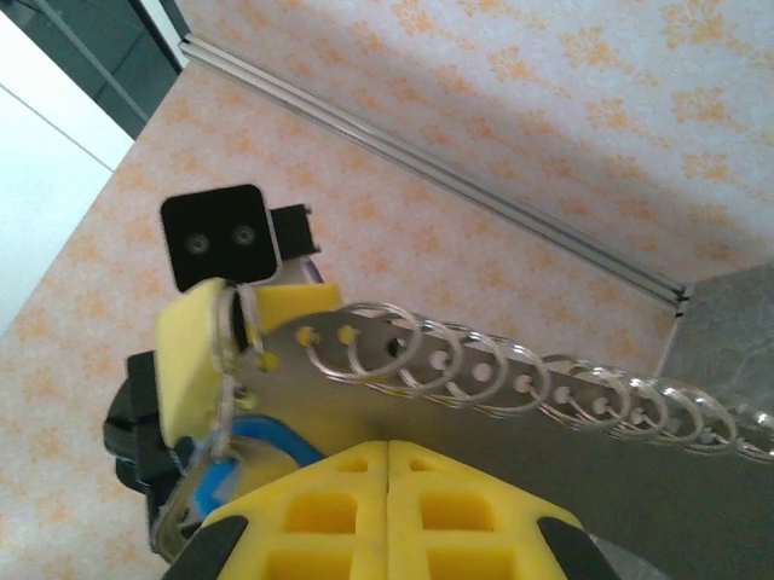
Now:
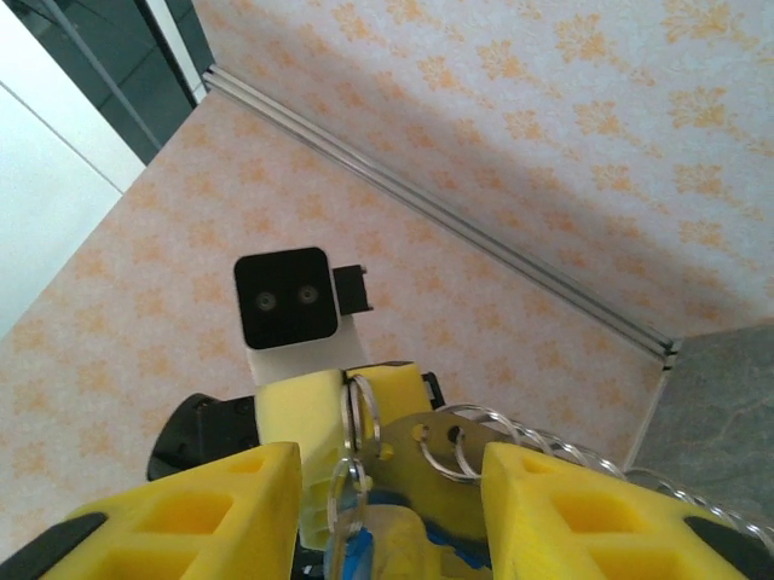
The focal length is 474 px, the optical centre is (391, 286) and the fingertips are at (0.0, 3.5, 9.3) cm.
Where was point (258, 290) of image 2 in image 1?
[188, 233]
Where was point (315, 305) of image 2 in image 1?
[252, 246]
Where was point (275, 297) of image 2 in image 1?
[207, 240]
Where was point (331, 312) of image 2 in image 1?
[270, 252]
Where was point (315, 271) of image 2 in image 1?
[250, 210]
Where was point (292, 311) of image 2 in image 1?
[227, 253]
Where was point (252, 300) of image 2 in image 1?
[182, 243]
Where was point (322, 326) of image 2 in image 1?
[260, 268]
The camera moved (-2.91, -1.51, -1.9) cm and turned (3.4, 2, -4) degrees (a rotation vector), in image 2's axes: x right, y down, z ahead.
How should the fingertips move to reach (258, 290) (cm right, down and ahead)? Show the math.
In image 1: (188, 233)
Lens distortion: small
Corrected for the turn = (188, 233) rotated by (-3.4, -2, 4) degrees = (173, 246)
Disparity in x = 173 - 258 = -85 px
Pixels from centre = 173 - 391 = -218 px
Depth = (focal length × move right - pixels from centre × move ahead) / disparity = (474 × (-2.91) - (-218) × (-1.9)) / (-85) = (-1379.34 - 414.2) / (-85) = -1793.54 / (-85) = 21.1 cm
Right of the camera = (x - centre x) × depth / focal length = (258 - 391) × 21.1 / 474 = -5.9 cm
Down from the camera = (y - centre y) × depth / focal length = (290 - 286) × 21.1 / 474 = 0.2 cm
From the fingertips = (right, down, depth) - fingertips = (-5.9, 0.2, 21.1) - (0.0, 3.5, 9.3) = (-5.9, -3.3, 11.8) cm
Would the fingertips close on that exact spot? no
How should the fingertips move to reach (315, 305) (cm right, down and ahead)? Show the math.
In image 1: (252, 246)
Lens distortion: small
Corrected for the turn = (252, 246) rotated by (-3.4, -2, 4) degrees = (237, 264)
Disparity in x = 237 - 315 = -78 px
Pixels from centre = 237 - 391 = -154 px
Depth = (focal length × move right - pixels from centre × move ahead) / disparity = (474 × (-2.91) - (-154) × (-1.9)) / (-78) = (-1379.34 - 292.6) / (-78) = -1671.94 / (-78) = 21.4 cm
Right of the camera = (x - centre x) × depth / focal length = (315 - 391) × 21.4 / 474 = -3.4 cm
Down from the camera = (y - centre y) × depth / focal length = (305 - 286) × 21.4 / 474 = 0.9 cm
From the fingertips = (right, down, depth) - fingertips = (-3.4, 0.9, 21.4) - (0.0, 3.5, 9.3) = (-3.4, -2.6, 12.1) cm
Would the fingertips close on that exact spot? no
